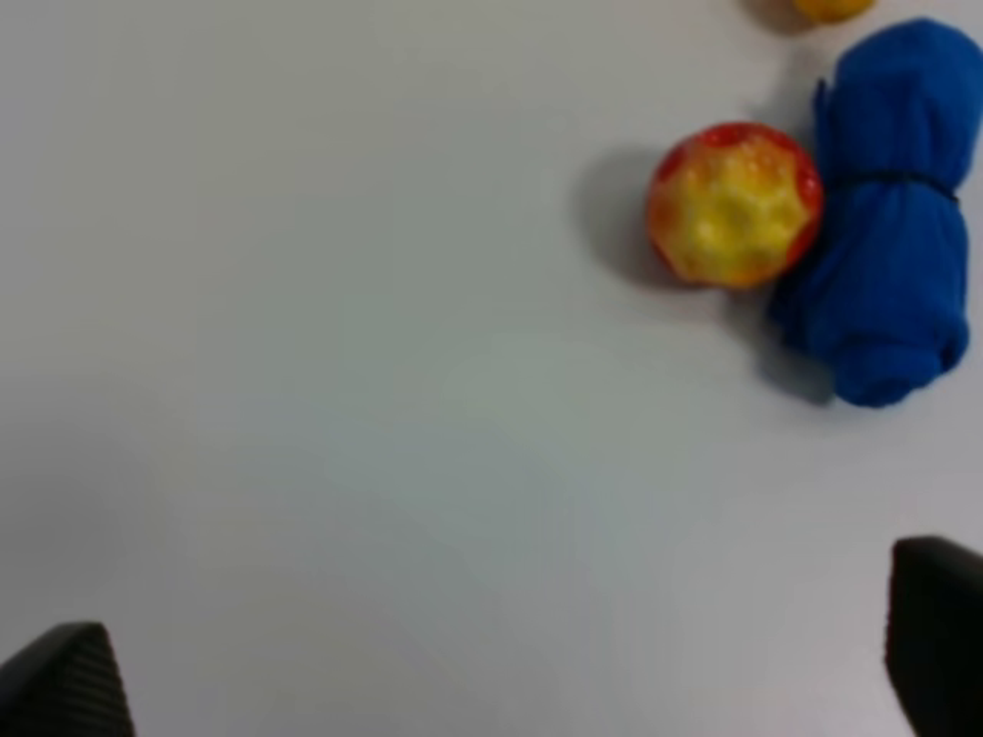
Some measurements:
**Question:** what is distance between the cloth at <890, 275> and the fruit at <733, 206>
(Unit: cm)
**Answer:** Around 6.8cm, point to point.

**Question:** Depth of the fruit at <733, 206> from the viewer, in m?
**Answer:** I'd estimate 0.358m.

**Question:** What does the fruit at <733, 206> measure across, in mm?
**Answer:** I'd say 67mm.

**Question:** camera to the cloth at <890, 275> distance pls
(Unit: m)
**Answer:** The cloth at <890, 275> sits about 0.365m away.

